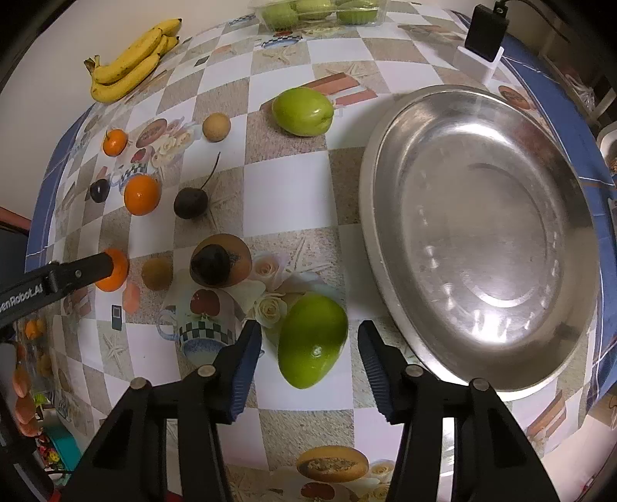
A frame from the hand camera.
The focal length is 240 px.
Of the steel plate at (481, 241) and the green fruit at (313, 330), the more distant from the viewpoint is the steel plate.
The real-world width of the green fruit at (313, 330) is close to 3.4 cm.
